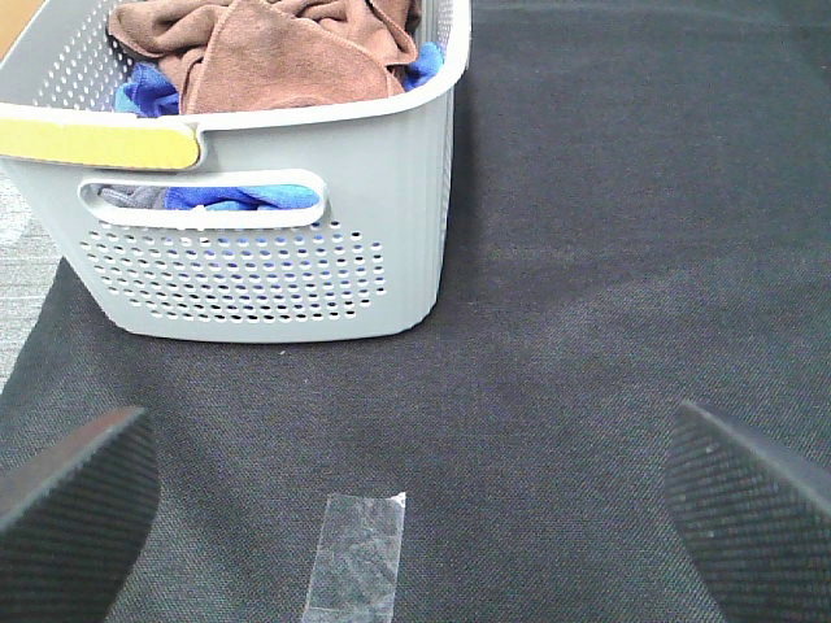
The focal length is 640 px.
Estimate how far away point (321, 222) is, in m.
0.333
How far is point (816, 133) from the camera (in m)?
0.557
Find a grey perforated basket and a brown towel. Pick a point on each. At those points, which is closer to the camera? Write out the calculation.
Grey perforated basket: pixel (260, 273), depth ≈ 36.4 cm
Brown towel: pixel (260, 52), depth ≈ 45.2 cm
Depths: 36.4 < 45.2
Closer to the camera: grey perforated basket
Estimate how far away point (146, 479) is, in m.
0.115
